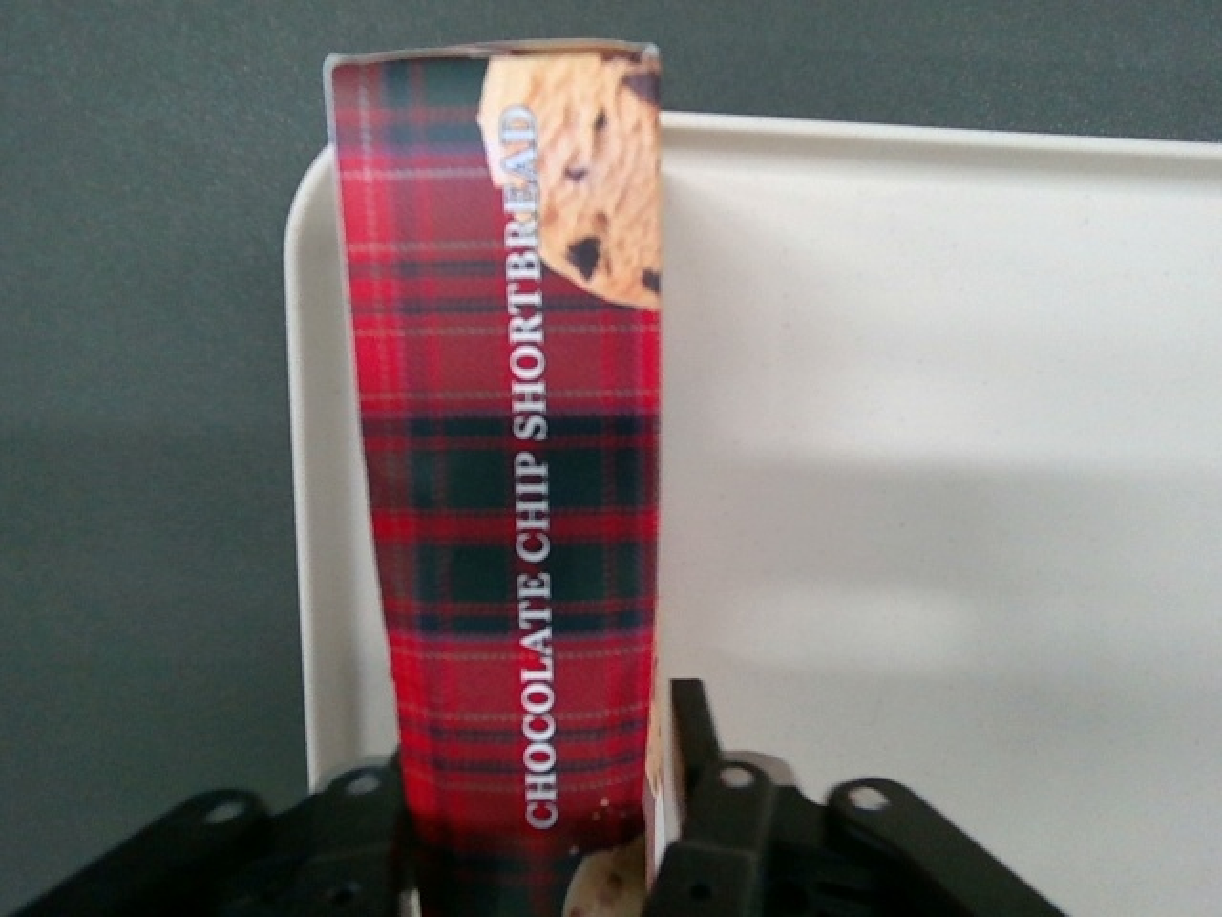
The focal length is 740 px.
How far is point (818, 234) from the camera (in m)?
0.176
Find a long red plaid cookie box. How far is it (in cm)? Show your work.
Pixel: (499, 170)
Edge pixels: (369, 481), (657, 478)
Size in pixels = √((657 - 369)² + (481 - 478)²) = 288 px
Real size ≈ 3.7 cm
Distance from the camera = focal length · real size / size in pixels = 740 · 3.7 / 288 = 9.5 cm
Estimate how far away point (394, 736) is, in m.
0.202
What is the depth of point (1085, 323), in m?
0.182
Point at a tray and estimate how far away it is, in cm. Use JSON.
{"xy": [944, 428], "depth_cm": 18.6}
